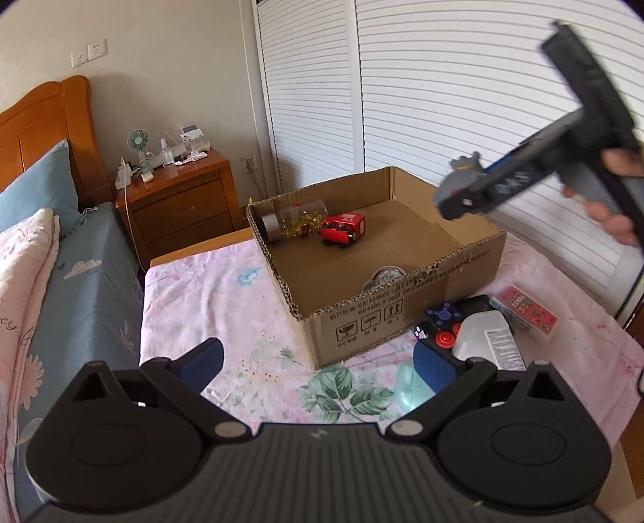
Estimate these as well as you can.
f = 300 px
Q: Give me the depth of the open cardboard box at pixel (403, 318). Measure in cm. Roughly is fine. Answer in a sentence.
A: The depth of the open cardboard box at pixel (403, 318) is 29cm.
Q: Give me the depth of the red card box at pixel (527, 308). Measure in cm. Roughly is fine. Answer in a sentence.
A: The depth of the red card box at pixel (527, 308) is 28cm.
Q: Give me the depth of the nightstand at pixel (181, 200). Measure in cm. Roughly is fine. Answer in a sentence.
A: The depth of the nightstand at pixel (181, 200) is 105cm.
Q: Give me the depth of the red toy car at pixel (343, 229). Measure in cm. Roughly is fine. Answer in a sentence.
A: The depth of the red toy car at pixel (343, 229) is 39cm.
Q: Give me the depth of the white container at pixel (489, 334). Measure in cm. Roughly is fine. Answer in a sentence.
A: The depth of the white container at pixel (489, 334) is 21cm.
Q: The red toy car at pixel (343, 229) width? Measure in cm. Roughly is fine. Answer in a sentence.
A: The red toy car at pixel (343, 229) is roughly 7cm across.
